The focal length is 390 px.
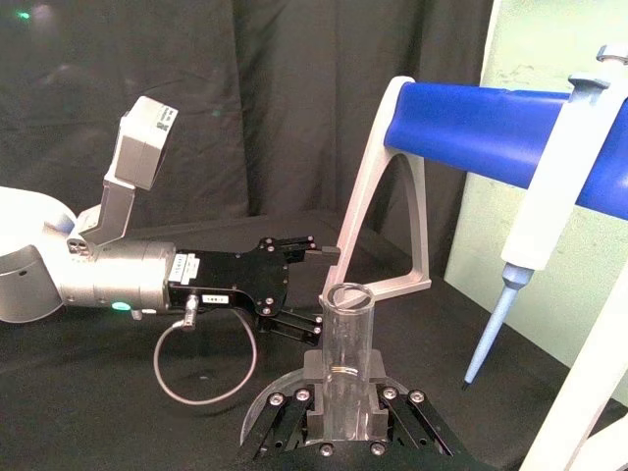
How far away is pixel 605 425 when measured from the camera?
0.346 meters

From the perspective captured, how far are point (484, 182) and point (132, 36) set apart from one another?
0.735m

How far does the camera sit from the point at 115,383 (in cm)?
36.4

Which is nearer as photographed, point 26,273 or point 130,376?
point 26,273

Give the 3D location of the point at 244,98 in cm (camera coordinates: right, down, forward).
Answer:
(-12.4, -25.1, 70.1)

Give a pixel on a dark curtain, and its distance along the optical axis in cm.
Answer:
(246, 98), 70.3 cm

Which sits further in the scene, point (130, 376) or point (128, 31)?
point (128, 31)

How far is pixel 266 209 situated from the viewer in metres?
0.815

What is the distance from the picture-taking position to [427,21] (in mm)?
730

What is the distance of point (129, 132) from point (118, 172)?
0.097 ft

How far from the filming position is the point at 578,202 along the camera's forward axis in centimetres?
24.7

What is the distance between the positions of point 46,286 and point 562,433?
1.253 ft

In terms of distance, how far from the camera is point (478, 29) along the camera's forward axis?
2.448ft

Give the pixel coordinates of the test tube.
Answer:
(345, 343)

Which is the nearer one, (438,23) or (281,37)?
(281,37)

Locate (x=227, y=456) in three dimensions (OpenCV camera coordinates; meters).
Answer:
(-0.067, 0.173, 0.300)

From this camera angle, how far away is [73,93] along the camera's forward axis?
60.5 centimetres

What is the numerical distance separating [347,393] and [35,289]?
0.278m

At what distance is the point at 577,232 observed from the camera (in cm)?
68.0
